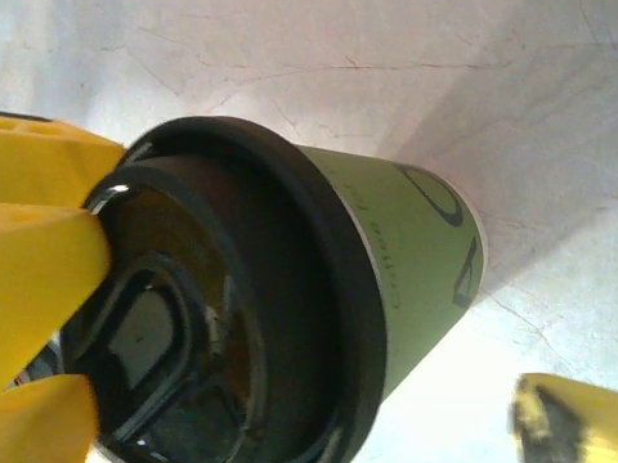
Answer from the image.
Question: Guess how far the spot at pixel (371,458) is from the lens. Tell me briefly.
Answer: In this image, the depth of the spot at pixel (371,458) is roughly 224 millimeters.

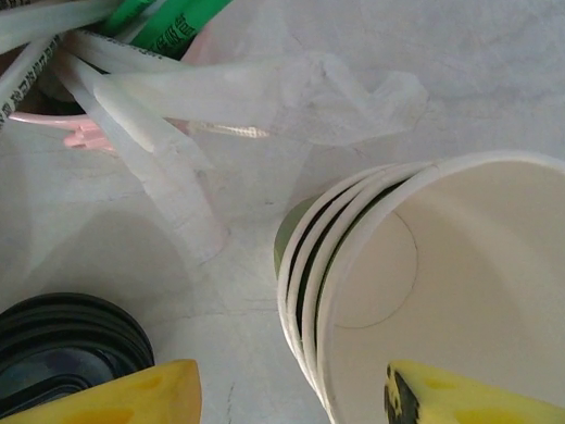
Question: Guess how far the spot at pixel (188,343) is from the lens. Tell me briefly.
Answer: In this image, the depth of the spot at pixel (188,343) is roughly 249 millimeters.

